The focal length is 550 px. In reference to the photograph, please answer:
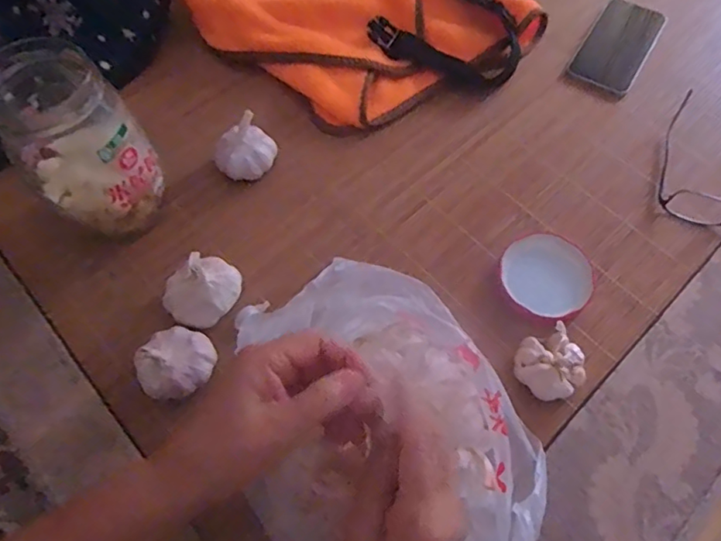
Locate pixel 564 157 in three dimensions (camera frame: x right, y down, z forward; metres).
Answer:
(0.210, -0.116, 0.546)

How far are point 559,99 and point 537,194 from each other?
0.443ft

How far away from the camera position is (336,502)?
0.37 meters

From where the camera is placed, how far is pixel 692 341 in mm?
444

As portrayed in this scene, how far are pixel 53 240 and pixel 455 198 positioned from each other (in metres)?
0.38

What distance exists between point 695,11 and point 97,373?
77.2 centimetres

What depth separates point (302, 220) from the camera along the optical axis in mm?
524

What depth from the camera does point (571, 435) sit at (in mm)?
416

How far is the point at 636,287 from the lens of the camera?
0.47 metres

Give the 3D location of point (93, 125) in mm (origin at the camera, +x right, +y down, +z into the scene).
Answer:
(-213, -116, 461)

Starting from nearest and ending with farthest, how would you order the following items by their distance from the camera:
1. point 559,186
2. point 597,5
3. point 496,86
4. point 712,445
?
1. point 712,445
2. point 559,186
3. point 496,86
4. point 597,5

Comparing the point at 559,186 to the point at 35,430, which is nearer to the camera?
the point at 35,430

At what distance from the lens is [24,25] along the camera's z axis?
61.3 cm

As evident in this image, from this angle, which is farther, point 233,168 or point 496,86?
point 496,86

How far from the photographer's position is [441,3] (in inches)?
24.91

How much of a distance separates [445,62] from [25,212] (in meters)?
0.45

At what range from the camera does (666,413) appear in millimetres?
419

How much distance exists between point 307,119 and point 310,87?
36 mm

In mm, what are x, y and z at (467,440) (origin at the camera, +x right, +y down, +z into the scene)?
(75, 118, 374)

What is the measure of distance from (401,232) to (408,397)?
0.18m

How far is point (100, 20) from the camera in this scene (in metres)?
0.63

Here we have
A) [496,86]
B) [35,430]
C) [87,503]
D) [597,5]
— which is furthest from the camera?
[597,5]

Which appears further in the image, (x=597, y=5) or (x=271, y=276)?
(x=597, y=5)
